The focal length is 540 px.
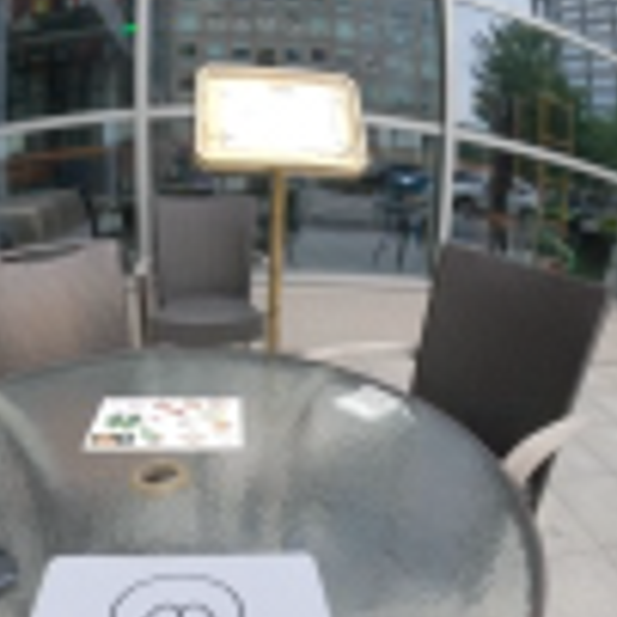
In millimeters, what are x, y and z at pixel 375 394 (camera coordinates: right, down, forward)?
(114, 138, 884)

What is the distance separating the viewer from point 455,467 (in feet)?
2.228

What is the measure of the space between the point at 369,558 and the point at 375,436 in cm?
26.3

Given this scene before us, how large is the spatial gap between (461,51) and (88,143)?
2431 mm

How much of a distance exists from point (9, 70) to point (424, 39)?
255.7cm

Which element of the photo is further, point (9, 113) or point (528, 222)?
point (528, 222)

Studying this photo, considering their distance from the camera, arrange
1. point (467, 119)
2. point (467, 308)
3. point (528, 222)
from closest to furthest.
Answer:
point (467, 308)
point (467, 119)
point (528, 222)

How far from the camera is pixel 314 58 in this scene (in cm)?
295.6

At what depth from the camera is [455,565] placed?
491mm

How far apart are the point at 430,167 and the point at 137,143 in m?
1.790

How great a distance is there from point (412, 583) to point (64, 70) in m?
3.348

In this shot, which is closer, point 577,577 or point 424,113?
point 577,577

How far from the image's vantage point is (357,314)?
10.723 feet

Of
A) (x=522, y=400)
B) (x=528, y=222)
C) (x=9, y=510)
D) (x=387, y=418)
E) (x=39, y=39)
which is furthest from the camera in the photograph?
(x=528, y=222)

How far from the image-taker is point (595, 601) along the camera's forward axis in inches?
53.75

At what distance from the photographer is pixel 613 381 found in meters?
3.314

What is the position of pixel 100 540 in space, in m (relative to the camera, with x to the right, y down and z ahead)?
(-0.211, 0.232, 0.480)

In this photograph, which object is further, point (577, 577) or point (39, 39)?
point (39, 39)

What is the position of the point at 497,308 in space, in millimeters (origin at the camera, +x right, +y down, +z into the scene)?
(507, -22, 1377)

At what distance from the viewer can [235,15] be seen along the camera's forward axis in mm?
2793

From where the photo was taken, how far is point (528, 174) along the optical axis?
3.448m

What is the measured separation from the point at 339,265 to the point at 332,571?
3.070 meters

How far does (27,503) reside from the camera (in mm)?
525
